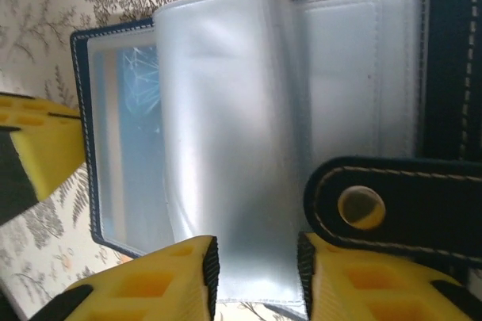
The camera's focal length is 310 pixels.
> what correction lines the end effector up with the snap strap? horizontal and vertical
right 3.0 centimetres and up 3.2 centimetres
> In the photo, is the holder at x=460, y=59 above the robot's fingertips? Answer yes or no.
yes
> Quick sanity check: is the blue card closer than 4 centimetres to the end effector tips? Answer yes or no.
no
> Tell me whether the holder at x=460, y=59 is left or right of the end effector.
right
